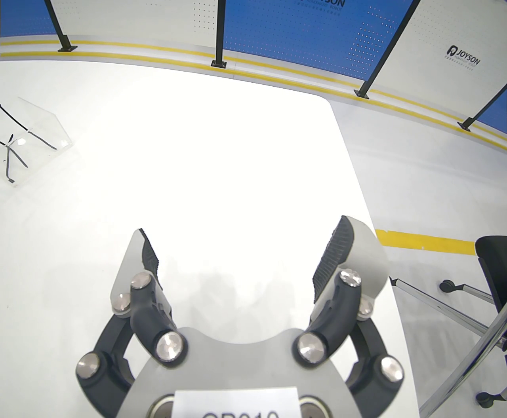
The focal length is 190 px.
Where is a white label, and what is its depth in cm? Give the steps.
Pixel: (277, 402)
Edge pixels: (174, 402), (298, 402)
Size in the image = 298 - 174 = 124 px
Physical size ~ 3.2 cm
Depth = focal length * physical size / size in the image = 190 * 3.2 / 124 = 4.9 cm
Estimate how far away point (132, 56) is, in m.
1.625
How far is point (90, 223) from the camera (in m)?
0.193
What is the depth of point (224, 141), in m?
0.287
